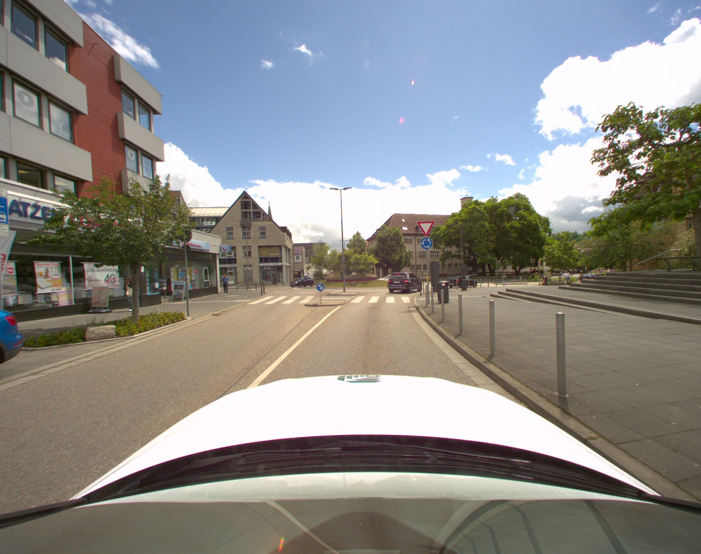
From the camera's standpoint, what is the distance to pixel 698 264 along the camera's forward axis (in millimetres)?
9863

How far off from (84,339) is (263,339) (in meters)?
4.79

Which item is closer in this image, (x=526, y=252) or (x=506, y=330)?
(x=506, y=330)

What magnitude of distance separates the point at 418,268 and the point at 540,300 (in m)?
58.3

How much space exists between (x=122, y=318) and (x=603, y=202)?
2041 centimetres

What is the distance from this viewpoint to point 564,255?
31744 mm

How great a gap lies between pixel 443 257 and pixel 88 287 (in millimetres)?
56207

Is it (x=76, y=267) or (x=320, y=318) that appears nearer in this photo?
(x=320, y=318)

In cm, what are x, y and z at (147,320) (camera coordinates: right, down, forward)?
(-708, 152, 893)

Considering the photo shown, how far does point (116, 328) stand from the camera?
23.9 ft

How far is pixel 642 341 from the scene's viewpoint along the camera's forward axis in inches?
182

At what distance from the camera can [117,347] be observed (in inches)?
251

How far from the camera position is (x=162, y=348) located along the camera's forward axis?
6.12 meters

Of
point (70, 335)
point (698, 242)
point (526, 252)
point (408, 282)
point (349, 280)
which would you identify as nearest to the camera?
point (70, 335)

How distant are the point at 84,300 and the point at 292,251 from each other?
4830 cm

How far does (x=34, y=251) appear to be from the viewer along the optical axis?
31.3ft

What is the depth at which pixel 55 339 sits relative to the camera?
6.56 meters

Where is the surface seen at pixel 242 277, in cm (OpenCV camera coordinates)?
(-2010, 37, 4682)

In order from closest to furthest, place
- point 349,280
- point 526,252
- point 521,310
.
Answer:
point 521,310 < point 349,280 < point 526,252

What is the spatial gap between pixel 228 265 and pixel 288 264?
449 inches

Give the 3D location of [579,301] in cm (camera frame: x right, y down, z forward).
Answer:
(779, 89, 910)

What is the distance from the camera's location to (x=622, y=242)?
25663mm

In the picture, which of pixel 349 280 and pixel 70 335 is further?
pixel 349 280
